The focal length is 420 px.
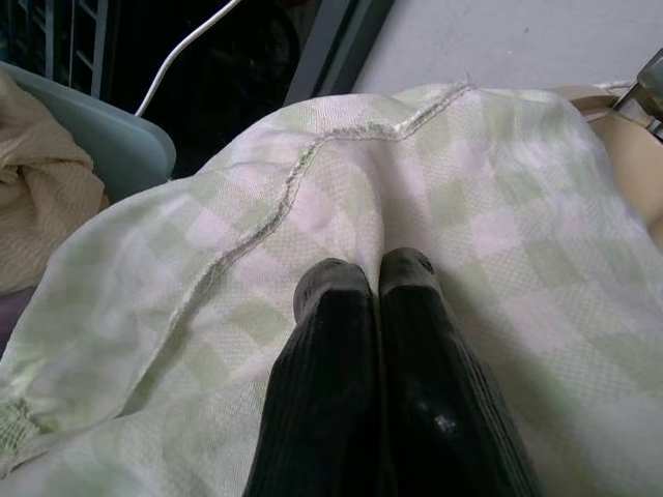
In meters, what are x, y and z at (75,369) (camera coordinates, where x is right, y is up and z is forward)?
(-0.083, -0.042, 0.138)

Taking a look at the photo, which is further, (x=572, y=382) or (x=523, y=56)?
(x=523, y=56)

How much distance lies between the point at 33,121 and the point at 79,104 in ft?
0.414

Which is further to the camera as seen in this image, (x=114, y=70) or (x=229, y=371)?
(x=114, y=70)

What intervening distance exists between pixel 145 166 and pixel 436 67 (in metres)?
0.435

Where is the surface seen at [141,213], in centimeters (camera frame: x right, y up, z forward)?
(-6.0, 0.9, 13.5)

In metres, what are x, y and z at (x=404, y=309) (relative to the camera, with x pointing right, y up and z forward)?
(0.013, -0.012, 0.071)

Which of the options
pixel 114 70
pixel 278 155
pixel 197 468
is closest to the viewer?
pixel 197 468

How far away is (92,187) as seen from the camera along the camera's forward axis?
36.2cm

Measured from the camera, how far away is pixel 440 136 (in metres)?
0.120

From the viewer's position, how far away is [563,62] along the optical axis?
532 millimetres

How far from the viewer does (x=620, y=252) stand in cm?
10.3

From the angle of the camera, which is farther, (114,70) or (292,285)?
(114,70)

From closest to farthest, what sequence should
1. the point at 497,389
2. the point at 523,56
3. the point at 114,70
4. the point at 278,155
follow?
the point at 497,389 → the point at 278,155 → the point at 523,56 → the point at 114,70

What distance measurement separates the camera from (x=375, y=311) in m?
0.080

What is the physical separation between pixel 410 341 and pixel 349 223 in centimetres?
4.3

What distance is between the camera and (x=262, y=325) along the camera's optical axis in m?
0.111

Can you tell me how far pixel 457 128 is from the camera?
121 millimetres

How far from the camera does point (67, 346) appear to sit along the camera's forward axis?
142 mm

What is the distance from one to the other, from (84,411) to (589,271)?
0.490ft

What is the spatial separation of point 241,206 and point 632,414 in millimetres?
99

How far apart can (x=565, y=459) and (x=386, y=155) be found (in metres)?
0.080

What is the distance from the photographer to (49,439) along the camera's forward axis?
0.127 metres
